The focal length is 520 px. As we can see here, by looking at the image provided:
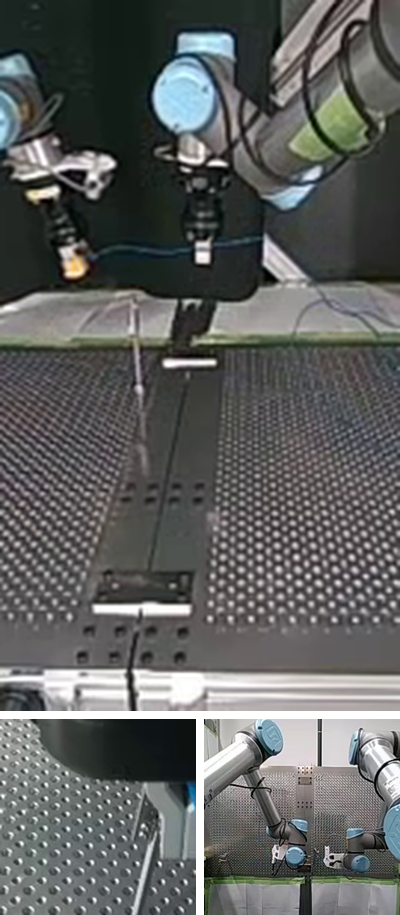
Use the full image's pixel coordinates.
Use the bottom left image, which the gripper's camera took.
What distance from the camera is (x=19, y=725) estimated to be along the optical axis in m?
0.587

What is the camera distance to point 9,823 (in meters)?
0.479

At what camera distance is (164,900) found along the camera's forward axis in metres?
0.429

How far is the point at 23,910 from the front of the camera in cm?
40.9

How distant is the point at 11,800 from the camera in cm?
49.7

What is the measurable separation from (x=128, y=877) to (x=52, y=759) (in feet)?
0.560

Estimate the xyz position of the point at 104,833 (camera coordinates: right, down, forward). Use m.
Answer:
(0.006, 0.015, 0.477)

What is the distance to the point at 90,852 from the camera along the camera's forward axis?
0.458 m

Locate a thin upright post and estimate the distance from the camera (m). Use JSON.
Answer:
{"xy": [141, 883], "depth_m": 0.359}

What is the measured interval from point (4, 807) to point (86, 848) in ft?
0.292

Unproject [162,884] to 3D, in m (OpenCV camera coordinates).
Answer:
(0.055, 0.058, 0.441)

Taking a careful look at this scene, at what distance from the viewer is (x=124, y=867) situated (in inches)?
17.67

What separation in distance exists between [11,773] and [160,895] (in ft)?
0.654

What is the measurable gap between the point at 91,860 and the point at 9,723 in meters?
0.217

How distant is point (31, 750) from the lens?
55.6cm
